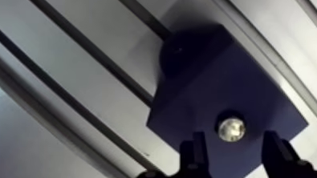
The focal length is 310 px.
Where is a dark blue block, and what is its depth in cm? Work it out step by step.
Location: (195, 87)
Endpoints: (169, 145), (258, 64)
Size in the image = sqrt((258 - 169)^2 + (145 - 64)^2) = 120 px
Real size: about 7.3 cm
Distance from the camera = focal length * real size / size in the image = 310 * 7.3 / 120 = 18.9 cm
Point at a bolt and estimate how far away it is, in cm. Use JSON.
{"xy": [231, 129], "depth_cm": 18.4}
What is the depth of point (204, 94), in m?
0.180
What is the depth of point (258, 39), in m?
0.239
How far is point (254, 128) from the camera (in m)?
0.186
